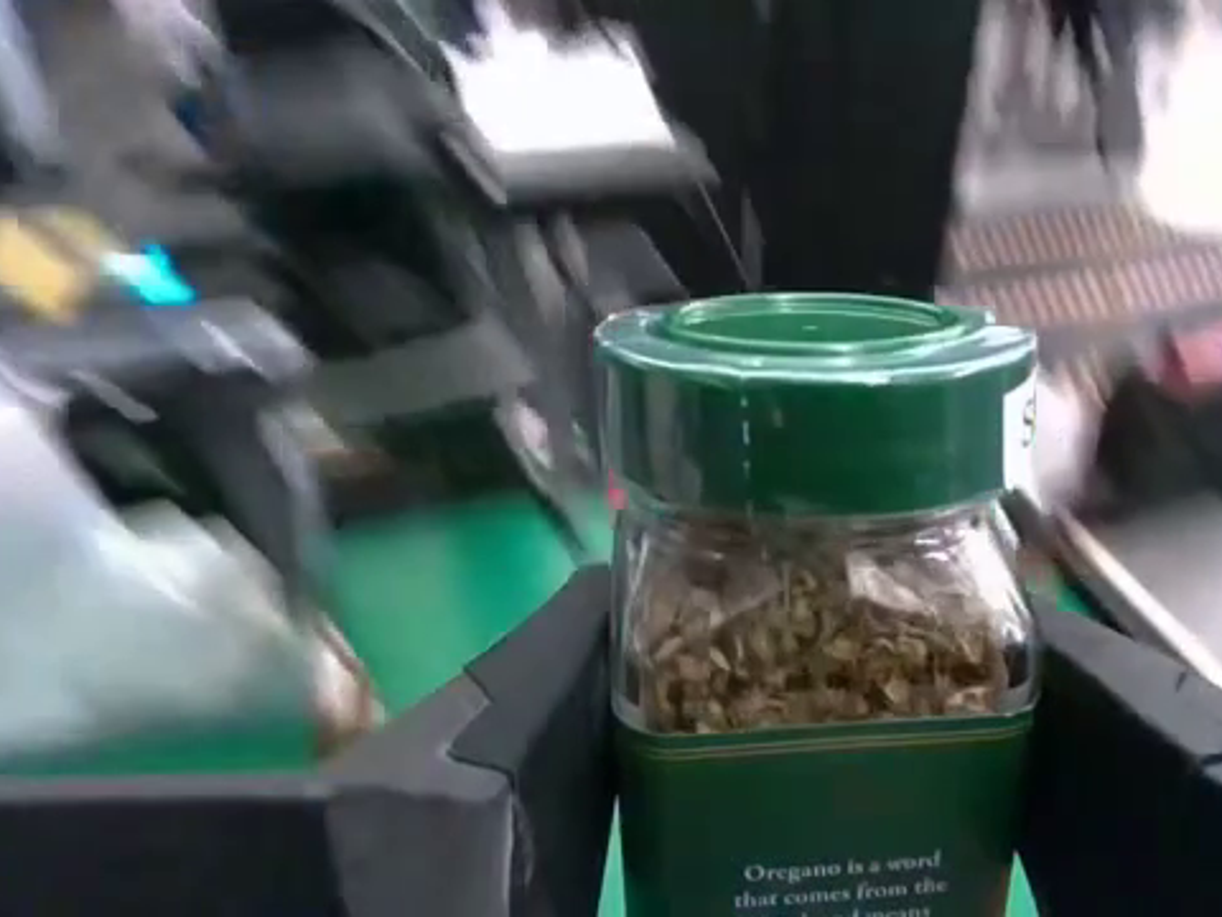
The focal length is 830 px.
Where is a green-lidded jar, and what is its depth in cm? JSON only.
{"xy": [821, 419], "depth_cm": 7.2}
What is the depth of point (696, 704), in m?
0.077
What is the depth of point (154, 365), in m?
0.235
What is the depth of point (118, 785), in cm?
3.5
